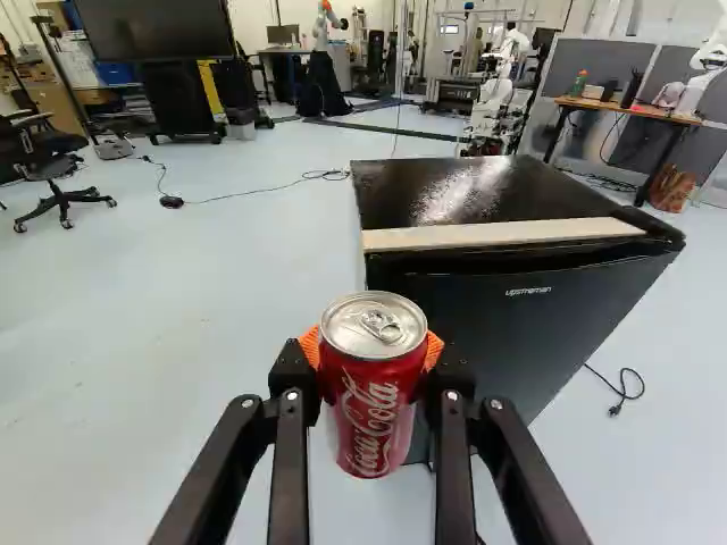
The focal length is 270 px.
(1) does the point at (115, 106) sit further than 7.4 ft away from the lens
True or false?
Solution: true
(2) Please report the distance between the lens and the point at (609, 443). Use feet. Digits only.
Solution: 3.1
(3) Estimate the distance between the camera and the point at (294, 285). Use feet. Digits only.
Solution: 4.8
